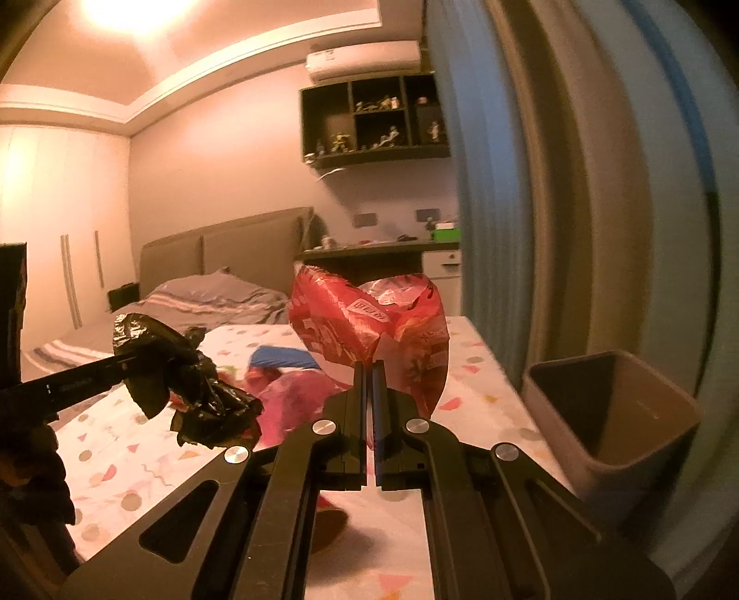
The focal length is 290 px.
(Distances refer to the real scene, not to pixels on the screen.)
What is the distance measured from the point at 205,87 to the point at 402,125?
2.049 meters

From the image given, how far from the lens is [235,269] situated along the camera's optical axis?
190.7cm

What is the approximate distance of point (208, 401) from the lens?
178 millimetres

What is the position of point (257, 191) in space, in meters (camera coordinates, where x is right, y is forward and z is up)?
(-0.888, 2.031, 0.883)

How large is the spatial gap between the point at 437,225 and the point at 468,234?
1.796ft

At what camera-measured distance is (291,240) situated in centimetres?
185.3

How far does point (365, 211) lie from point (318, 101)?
93.7cm

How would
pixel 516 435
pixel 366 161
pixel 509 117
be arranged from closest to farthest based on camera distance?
pixel 516 435
pixel 509 117
pixel 366 161

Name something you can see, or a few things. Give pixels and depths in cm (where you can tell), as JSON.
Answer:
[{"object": "grey bin", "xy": [614, 411]}, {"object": "blue scrap", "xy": [282, 358], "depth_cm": 39.4}, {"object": "red snack bag", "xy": [370, 323], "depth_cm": 13.7}]

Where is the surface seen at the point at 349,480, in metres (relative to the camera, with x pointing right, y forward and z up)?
(-0.005, 0.069, -0.050)

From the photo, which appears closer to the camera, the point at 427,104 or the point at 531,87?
the point at 531,87

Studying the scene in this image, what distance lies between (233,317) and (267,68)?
2173mm

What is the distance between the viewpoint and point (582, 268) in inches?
16.83

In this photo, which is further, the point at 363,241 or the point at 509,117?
the point at 363,241

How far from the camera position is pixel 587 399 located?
0.352 metres

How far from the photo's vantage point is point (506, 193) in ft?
2.165

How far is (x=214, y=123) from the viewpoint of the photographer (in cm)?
192.0

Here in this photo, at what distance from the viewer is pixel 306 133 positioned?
66.66 inches
